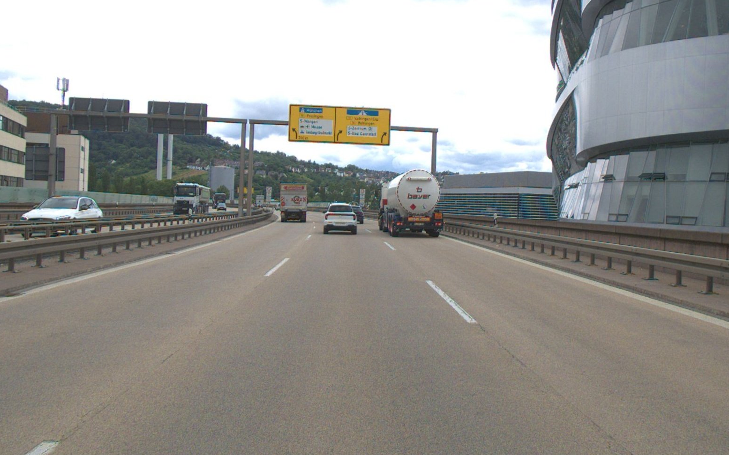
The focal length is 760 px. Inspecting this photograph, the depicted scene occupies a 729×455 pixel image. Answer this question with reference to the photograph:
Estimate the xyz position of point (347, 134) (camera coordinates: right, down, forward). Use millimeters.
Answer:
(-1368, -6992, 59539)

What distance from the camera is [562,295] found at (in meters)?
13.6

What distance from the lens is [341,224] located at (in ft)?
134

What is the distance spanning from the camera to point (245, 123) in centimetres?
5914

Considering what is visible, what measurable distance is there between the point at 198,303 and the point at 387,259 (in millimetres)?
11392

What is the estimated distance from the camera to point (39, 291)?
13449mm

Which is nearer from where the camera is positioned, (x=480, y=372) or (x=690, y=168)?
(x=480, y=372)

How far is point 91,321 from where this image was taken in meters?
10.0

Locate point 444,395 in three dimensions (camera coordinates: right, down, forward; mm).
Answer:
(672, 1343, 6375)

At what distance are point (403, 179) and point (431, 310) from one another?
2662cm

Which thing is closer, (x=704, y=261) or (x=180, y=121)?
(x=704, y=261)

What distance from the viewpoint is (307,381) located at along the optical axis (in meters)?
6.84

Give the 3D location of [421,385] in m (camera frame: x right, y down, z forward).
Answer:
(0.50, 1.32, 6.71)

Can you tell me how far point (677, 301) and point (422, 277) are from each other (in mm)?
5705

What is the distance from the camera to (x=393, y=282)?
15.7 metres

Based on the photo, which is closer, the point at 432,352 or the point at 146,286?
the point at 432,352

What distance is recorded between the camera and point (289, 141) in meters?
58.9

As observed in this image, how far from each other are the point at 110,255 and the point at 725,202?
54712 millimetres

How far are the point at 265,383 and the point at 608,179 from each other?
69772 mm

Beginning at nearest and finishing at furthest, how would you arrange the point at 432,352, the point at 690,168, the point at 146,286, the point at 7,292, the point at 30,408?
the point at 30,408 → the point at 432,352 → the point at 7,292 → the point at 146,286 → the point at 690,168

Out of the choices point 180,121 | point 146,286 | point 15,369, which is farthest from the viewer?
point 180,121

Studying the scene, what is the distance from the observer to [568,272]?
61.1 feet

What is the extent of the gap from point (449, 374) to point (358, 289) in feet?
23.9
